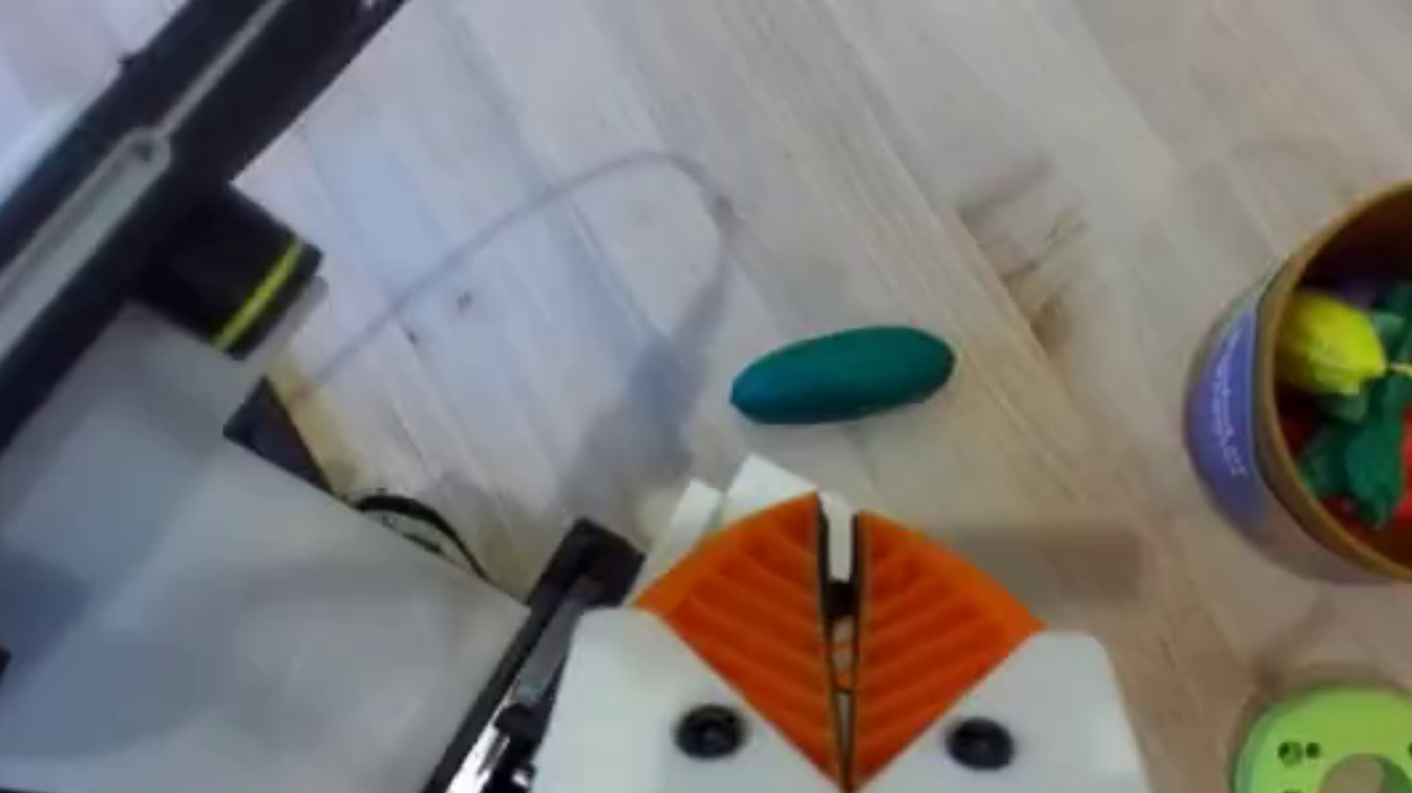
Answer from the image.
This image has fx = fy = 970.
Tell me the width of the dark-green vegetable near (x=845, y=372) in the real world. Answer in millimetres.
36mm
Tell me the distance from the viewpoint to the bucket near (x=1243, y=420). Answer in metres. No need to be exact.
0.33m
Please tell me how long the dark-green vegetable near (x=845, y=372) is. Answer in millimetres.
89mm
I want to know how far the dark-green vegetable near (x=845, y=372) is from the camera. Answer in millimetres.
379mm
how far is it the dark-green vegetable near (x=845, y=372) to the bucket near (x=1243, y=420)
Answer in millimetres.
145mm
